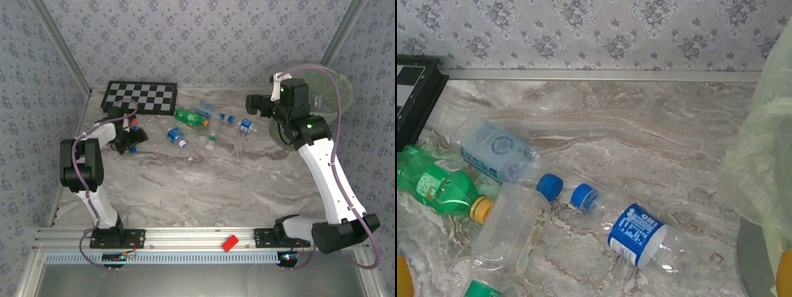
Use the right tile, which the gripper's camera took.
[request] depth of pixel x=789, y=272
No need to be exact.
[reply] ~9 cm
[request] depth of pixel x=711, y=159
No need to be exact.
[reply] ~50 cm
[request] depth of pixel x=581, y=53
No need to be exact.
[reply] ~60 cm
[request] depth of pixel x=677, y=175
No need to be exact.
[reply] ~49 cm
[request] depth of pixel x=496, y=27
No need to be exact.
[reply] ~57 cm
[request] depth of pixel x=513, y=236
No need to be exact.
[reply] ~41 cm
